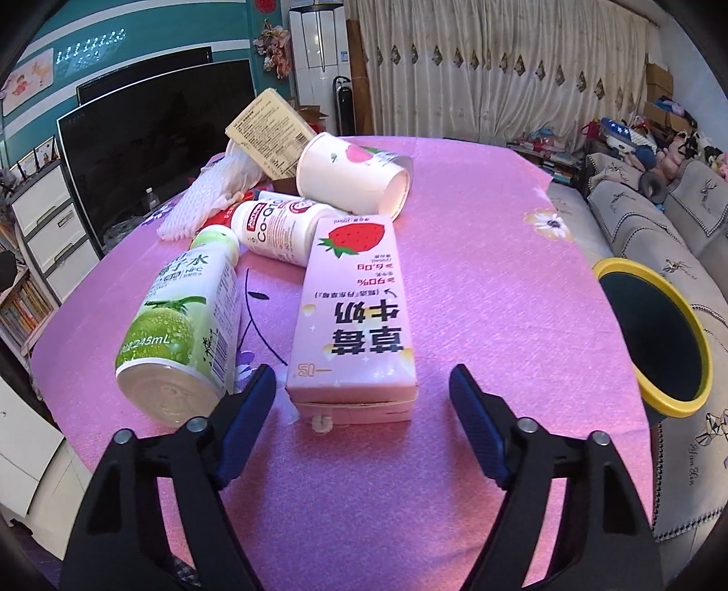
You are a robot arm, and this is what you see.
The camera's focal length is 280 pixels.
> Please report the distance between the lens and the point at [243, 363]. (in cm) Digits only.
14.7
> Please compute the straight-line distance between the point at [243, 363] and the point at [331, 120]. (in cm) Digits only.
259.1
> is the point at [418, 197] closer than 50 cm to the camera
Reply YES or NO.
YES
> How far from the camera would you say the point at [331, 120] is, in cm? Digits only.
215.0
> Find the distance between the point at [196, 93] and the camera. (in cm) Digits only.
120.4
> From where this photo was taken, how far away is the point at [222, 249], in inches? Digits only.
6.5
